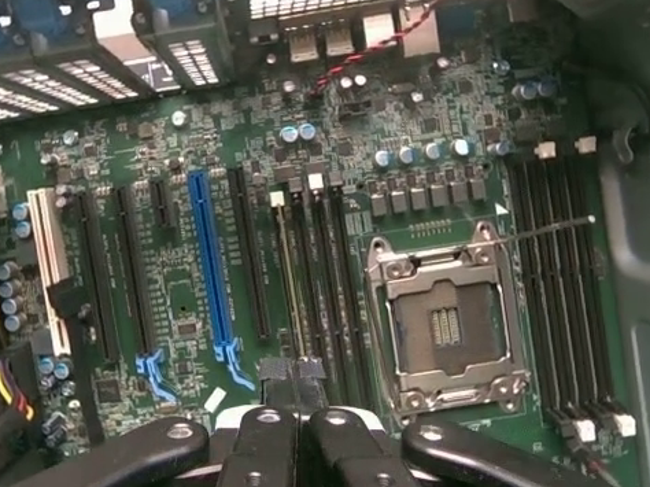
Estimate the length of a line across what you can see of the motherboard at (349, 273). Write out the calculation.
Actual size ≈ 31.9 cm
Opposite edges: (5, 321), (604, 239)
Apparent size = sqrt((604 - 5)^2 + (321 - 239)^2) = 605 px
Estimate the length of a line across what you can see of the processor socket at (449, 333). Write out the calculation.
Actual size ≈ 8.4 cm
Opposite edges: (435, 248), (462, 405)
Apparent size = sqrt((462 - 435)^2 + (405 - 248)^2) = 159 px
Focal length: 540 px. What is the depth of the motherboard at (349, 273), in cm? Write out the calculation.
Distance = focal length * actual size / apparent size = 540 * 31.9 / 605 = 28.5 cm
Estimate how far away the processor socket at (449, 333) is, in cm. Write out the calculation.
Distance = focal length * actual size / apparent size = 540 * 8.4 / 159 = 28.5 cm
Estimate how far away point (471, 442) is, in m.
0.096
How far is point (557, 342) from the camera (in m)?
0.281
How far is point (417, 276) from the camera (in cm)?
28.0
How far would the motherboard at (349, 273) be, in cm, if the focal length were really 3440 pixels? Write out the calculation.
Distance = focal length * actual size / apparent size = 3440 * 31.9 / 605 = 181.4 cm
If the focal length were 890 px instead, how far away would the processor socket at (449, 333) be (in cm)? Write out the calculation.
Distance = focal length * actual size / apparent size = 890 * 8.4 / 159 = 47.0 cm
